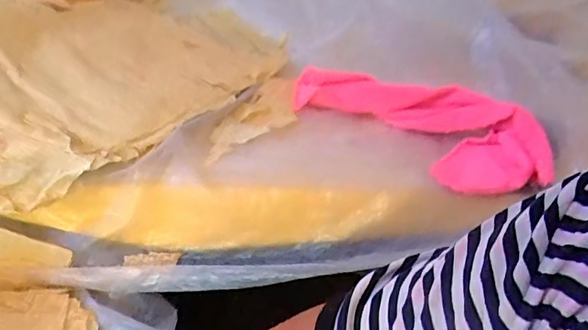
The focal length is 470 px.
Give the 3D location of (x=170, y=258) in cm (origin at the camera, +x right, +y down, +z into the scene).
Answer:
(-12.8, 9.7, 48.4)

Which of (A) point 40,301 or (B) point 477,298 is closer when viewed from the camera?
(B) point 477,298

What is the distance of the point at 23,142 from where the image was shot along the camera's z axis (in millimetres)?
438

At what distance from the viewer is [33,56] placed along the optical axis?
1.729 ft

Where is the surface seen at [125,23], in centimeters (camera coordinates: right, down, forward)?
(-24.6, -20.7, 68.3)

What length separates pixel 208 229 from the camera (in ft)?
1.597

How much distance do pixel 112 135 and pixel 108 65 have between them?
0.134 metres

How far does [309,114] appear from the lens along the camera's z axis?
57.4 centimetres

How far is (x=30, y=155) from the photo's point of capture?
0.437 metres

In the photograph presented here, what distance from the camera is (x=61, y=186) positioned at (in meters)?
0.441

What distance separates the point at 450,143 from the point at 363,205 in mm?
149

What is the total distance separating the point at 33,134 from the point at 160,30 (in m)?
0.329

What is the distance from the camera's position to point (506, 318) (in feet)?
0.769

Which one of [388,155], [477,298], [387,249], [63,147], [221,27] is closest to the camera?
[477,298]

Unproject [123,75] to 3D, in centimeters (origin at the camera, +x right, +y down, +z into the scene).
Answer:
(-20.2, -10.7, 55.6)

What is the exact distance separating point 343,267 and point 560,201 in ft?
0.861

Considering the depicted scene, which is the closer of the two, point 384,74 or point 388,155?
point 388,155

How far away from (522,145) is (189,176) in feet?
1.207

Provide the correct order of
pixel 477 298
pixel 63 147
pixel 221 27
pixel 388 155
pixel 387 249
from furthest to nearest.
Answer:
1. pixel 221 27
2. pixel 388 155
3. pixel 387 249
4. pixel 63 147
5. pixel 477 298

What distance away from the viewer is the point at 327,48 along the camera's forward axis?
708 millimetres

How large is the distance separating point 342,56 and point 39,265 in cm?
50.1

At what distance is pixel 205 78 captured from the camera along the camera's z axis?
0.576m
